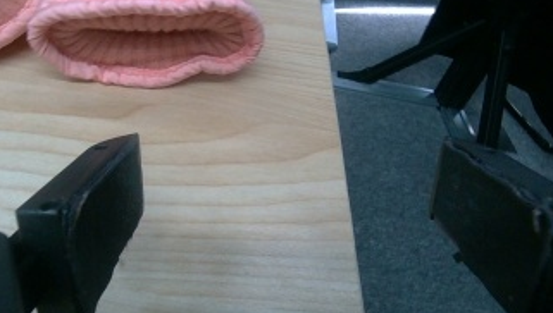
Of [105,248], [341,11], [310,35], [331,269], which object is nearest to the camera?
[105,248]

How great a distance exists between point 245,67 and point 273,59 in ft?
0.064

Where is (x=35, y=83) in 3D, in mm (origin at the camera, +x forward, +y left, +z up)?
(164, 112, 34)

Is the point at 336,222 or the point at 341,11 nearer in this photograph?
the point at 336,222

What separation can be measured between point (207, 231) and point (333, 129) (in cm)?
8.2

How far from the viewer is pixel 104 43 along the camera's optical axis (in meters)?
0.163

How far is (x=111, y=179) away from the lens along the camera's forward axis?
0.076 meters

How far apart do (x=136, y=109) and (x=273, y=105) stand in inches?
2.58

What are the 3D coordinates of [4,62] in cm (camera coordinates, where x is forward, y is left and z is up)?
(16.8, 13.1, 4.5)

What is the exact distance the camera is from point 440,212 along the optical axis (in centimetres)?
9.5

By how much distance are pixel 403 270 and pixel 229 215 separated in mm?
771

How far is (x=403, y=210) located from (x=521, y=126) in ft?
2.165

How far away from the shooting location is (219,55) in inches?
7.14

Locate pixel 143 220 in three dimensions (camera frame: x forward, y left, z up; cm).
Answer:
(13.1, 4.7, -2.3)

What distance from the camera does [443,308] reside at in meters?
0.789

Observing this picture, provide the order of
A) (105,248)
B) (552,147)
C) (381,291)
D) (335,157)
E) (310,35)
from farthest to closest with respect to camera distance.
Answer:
1. (552,147)
2. (381,291)
3. (310,35)
4. (335,157)
5. (105,248)

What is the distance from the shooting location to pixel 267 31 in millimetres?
235

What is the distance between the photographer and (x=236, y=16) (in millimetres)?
162

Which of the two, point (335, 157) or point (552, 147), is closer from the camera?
point (335, 157)

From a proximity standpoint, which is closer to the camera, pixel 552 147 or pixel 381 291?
pixel 381 291

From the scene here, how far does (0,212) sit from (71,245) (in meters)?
0.085

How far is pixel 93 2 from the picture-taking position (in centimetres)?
14.1

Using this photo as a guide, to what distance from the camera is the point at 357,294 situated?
13.0cm
